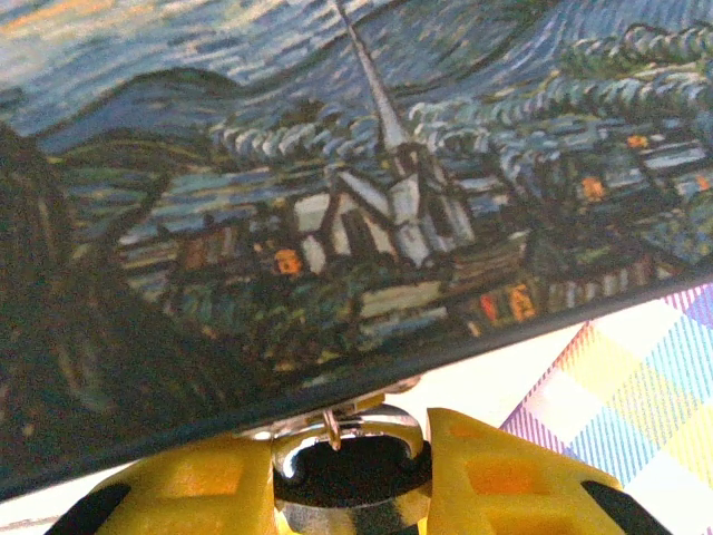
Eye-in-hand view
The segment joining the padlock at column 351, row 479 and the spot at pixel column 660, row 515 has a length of 73.8 centimeters.
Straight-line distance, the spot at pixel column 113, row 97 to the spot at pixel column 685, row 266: 8.3 centimeters.
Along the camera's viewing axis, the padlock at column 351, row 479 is 7.0 centimeters out.
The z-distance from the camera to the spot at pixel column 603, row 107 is 6.3 centimeters.
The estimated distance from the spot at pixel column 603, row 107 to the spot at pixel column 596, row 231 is 1.9 centimeters.
